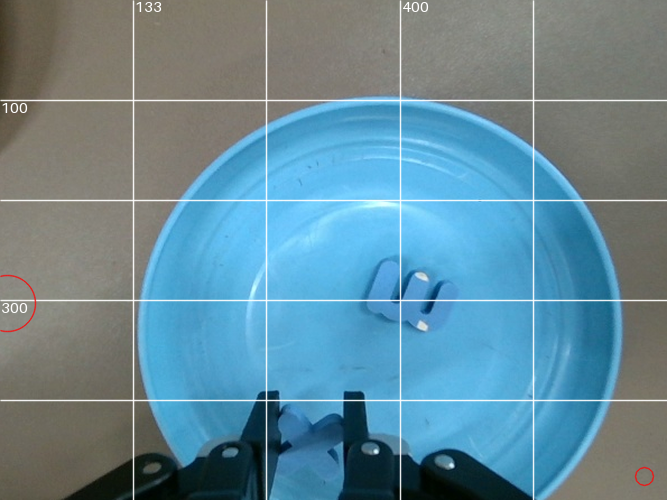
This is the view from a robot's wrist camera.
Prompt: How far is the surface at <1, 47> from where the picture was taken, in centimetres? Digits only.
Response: 19.1

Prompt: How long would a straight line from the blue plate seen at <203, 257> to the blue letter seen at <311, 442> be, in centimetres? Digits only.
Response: 8.9

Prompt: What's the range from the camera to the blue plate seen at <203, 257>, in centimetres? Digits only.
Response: 18.6

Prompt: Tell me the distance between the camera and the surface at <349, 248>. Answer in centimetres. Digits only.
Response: 19.2

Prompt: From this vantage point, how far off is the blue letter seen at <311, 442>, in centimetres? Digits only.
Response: 14.4

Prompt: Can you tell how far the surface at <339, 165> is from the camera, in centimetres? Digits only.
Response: 18.5

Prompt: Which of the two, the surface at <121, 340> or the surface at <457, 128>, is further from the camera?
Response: surface at <121, 340>

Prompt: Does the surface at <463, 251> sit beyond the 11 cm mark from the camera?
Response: Yes

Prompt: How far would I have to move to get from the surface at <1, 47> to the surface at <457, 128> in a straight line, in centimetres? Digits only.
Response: 19.9

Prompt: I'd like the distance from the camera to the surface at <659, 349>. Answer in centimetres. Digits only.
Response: 20.2

